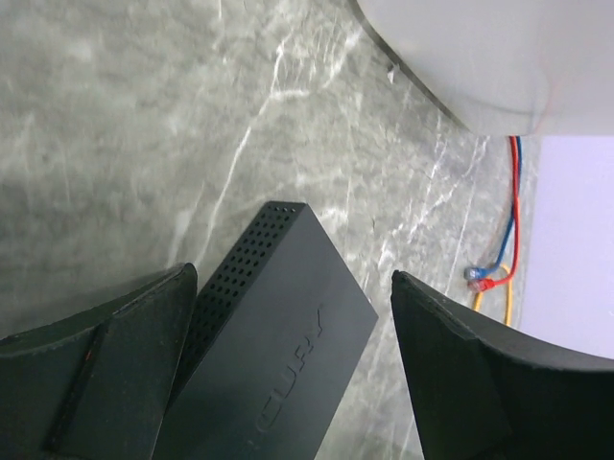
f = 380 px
In which direction and by how much should the end effector translate sideways to align with the box near [277, 355] (millimetres)? A rough figure will do. Use signs: + is right.
=> -6
